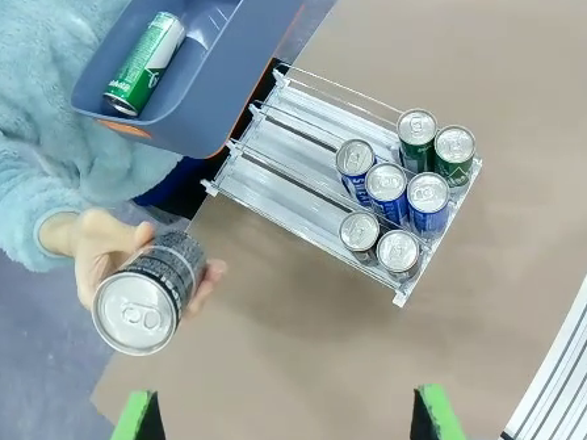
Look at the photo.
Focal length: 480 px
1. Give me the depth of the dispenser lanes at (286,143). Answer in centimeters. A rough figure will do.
78 cm from the camera.
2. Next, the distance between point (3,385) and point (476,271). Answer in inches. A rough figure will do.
The distance is about 84 in.
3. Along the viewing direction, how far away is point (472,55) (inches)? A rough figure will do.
Roughly 29 in from the viewpoint.
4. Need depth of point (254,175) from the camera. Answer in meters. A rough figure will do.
0.78 m, roughly.
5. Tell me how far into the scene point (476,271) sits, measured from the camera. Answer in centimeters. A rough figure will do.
Close to 65 cm.
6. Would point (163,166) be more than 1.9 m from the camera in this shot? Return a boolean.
False
